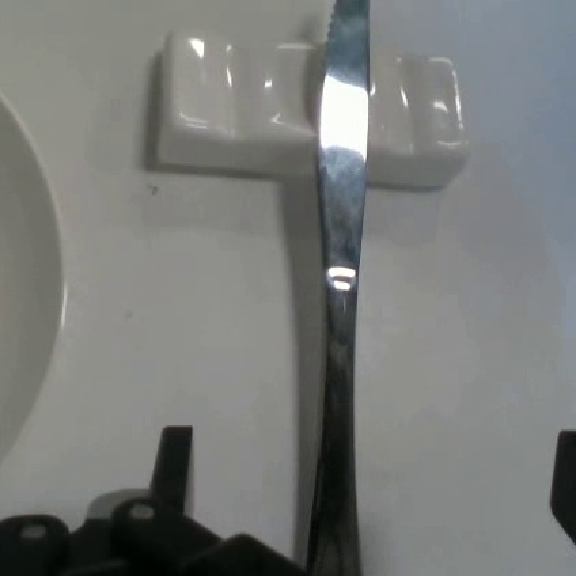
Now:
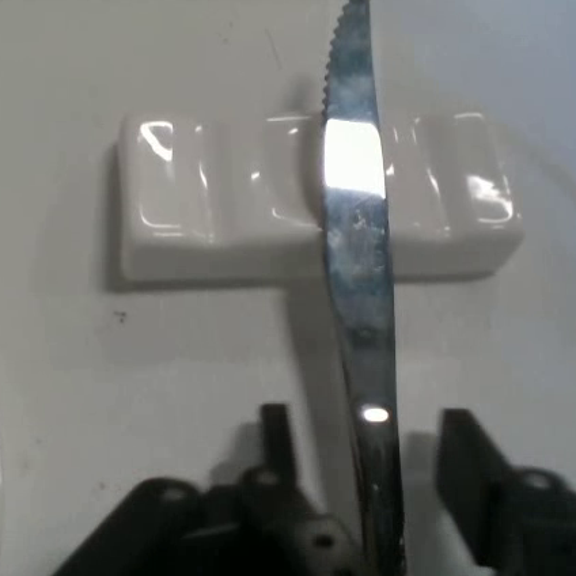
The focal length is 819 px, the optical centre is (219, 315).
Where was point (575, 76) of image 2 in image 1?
[529, 39]
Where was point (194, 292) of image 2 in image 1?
[212, 178]
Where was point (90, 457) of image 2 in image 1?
[124, 291]
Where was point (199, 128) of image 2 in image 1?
[229, 47]
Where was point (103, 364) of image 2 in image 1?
[138, 225]
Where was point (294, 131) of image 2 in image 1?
[301, 56]
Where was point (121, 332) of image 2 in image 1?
[153, 202]
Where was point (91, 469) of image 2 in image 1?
[124, 300]
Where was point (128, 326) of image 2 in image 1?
[158, 198]
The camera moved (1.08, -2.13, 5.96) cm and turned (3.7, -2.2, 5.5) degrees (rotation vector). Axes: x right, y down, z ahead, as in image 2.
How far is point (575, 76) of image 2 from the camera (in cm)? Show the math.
Same point in image 1: (529, 39)
Lens distortion: small
Without the rotation = (529, 39) rotated by (-3.7, 2.2, -5.5) degrees = (533, 64)
Parallax in x = 533 - 575 = -42 px
Pixels from centre = 533 - 219 = 314 px
Depth = (focal length × move right - pixels from centre × move ahead) / parallax = (819 × 1.08 - 314 × 5.96) / (-42) = (884.52 - 1871.44) / (-42) = -986.92 / (-42) = 23.5 cm
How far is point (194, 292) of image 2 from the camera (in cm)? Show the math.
Same point in image 1: (212, 178)
Lens distortion: small
Without the rotation = (212, 178) rotated by (-3.7, 2.2, -5.5) degrees = (233, 232)
Parallax in y = 232 - 292 = -60 px
Pixels from centre = 232 - 315 = -83 px
Depth = (focal length × move down - pixels from centre × move ahead) / parallax = (819 × (-2.13) - (-83) × 5.96) / (-60) = (-1744.47 - (-494.68)) / (-60) = -1249.79 / (-60) = 20.8 cm
